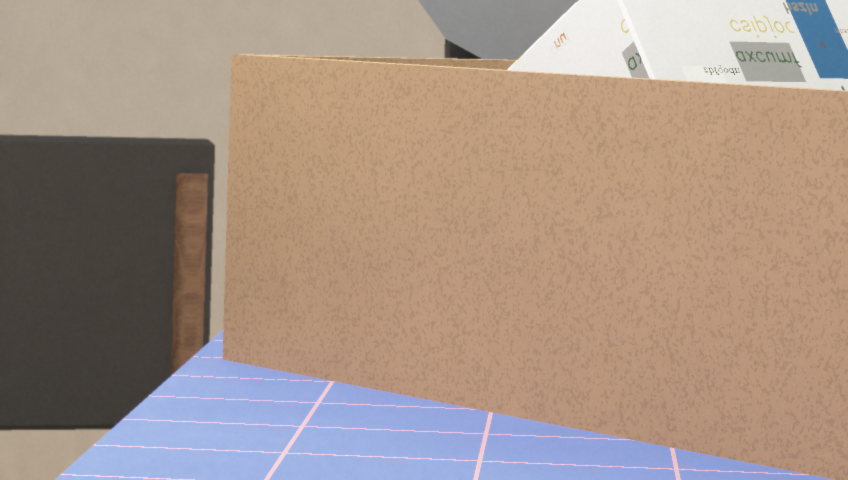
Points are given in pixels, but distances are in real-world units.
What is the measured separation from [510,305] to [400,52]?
2938 millimetres

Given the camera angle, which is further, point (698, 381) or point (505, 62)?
point (505, 62)

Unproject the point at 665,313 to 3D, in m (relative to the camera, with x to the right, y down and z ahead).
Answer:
(0.050, 0.015, 0.632)

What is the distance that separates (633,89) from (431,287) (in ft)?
0.262

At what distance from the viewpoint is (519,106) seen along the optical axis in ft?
2.188

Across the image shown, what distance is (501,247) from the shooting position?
0.673 meters

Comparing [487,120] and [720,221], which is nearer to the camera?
[720,221]

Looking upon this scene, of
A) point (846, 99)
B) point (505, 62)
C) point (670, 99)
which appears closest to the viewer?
point (846, 99)

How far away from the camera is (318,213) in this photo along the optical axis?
2.378 feet

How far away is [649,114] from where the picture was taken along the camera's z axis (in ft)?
2.082

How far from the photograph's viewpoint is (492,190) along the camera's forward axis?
0.675 m

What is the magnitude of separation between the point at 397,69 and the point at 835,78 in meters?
0.105

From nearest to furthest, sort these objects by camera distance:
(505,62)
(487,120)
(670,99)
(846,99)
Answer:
(846,99) < (670,99) < (487,120) < (505,62)

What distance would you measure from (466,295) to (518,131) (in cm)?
4.0

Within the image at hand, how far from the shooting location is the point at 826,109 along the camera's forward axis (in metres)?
0.595

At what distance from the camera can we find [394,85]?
2.300 feet

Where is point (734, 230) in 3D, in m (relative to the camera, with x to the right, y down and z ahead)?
(0.062, -0.002, 0.616)

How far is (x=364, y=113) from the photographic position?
2.329ft

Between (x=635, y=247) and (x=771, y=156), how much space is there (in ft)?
0.144

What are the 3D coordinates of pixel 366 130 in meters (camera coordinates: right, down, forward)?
(-0.013, -0.025, 0.710)

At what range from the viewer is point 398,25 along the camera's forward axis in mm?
3599

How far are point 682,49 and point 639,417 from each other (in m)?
0.099

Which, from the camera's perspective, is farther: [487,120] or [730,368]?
[487,120]
